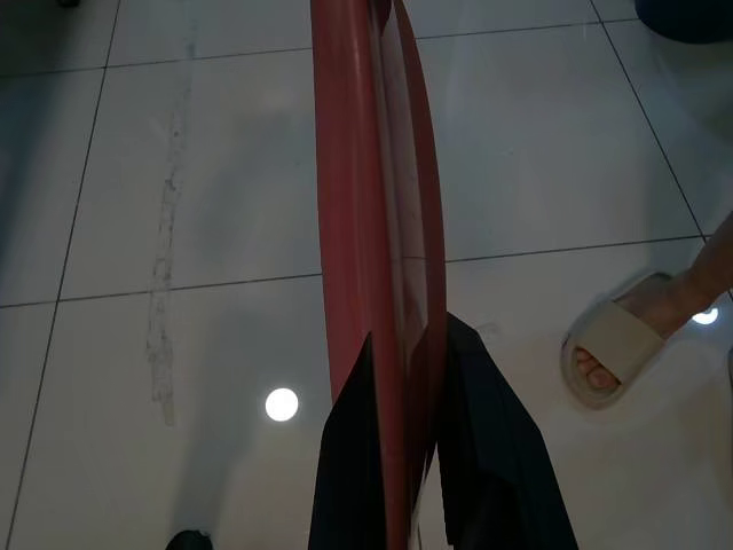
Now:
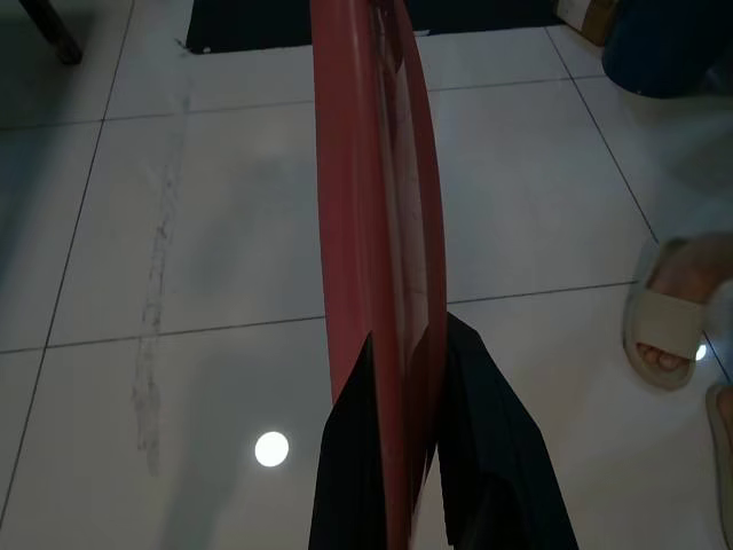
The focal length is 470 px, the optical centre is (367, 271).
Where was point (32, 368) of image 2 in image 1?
[45, 321]
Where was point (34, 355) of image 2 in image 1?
[47, 309]
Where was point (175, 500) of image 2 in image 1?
[190, 450]
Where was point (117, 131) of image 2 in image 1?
[120, 79]
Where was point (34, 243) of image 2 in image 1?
[41, 196]
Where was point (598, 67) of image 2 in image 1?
[630, 9]
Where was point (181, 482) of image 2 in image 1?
[195, 434]
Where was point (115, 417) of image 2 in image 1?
[128, 370]
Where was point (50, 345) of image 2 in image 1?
[62, 299]
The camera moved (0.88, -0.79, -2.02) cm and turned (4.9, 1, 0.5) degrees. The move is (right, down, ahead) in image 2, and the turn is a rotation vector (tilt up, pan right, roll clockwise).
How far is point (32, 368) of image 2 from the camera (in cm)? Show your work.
In image 1: (45, 321)
Lens distortion: small
Without the rotation = (45, 321) rotated by (-4.9, -1, -0.5) degrees = (29, 366)
Parallax in x = 29 - 32 = -3 px, too small to triangulate
Depth ≈ 79.5 cm
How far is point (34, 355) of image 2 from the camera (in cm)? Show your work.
In image 1: (47, 309)
Lens distortion: small
Without the rotation = (47, 309) rotated by (-4.9, -1, -0.5) degrees = (32, 353)
Parallax in x = 32 - 34 = -2 px, too small to triangulate
Depth ≈ 80.6 cm
